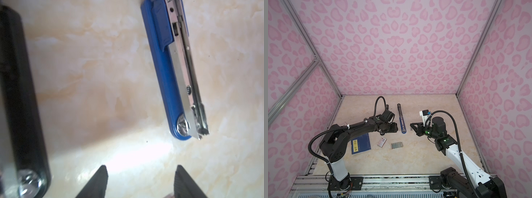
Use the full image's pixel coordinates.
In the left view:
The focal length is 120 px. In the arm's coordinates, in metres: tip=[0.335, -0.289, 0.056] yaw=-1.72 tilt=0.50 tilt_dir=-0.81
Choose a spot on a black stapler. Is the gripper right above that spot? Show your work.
Black stapler: pixel (8, 107)
Spot straight below the gripper: (126, 147)
Gap right in the picture ≈ -0.090 m
Gap up in the picture ≈ 0.049 m
Picture right, in the arm's axes = (cos(yaw), sin(yaw)) = (cos(-1.72), sin(-1.72)) = (-0.149, -0.989)
Picture up, in the arm's axes = (-sin(yaw), cos(yaw)) = (0.989, -0.149)
Move = gap right * picture right + gap up * picture up = -0.090 * (-0.149, -0.989) + 0.049 * (0.989, -0.149) = (0.062, 0.082) m
New position = tip + move = (0.335, -0.289) + (0.062, 0.082) = (0.397, -0.207) m
Distance to move = sqrt(0.062^2 + 0.082^2) = 0.103 m
Lined up (within 0.02 m)? 0.103 >= 0.02, so no
